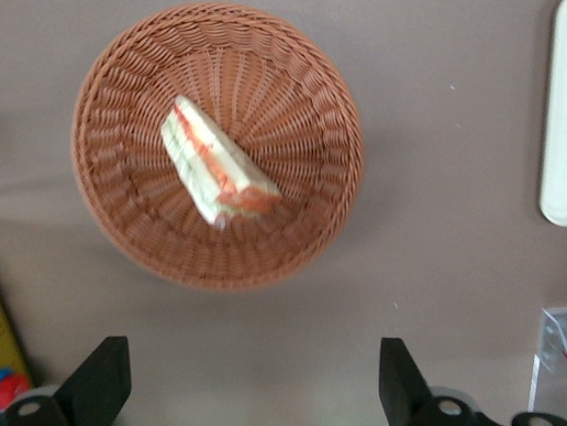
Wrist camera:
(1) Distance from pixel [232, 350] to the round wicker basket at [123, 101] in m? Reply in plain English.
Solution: About 0.338 m, straight-line.
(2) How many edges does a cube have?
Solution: A cube has twelve edges.
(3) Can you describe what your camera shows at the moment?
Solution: I'm looking down at a plain greyish surface with a round brown wicker basket on it, and a wedge-shaped sandwich lies in the basket. A white object with rounded corners is cut off at the right edge, with something clear and plastic-looking below it, and something yellow, red and blue shows at the lower left. My two black gripper fingers are at the bottom of the view.
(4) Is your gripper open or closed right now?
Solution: It's open, with a wide gap between the two fingers.
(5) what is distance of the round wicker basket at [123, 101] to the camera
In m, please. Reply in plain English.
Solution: Roughly 0.444 m.
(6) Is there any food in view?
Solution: Yes, there is what looks like a sandwich.
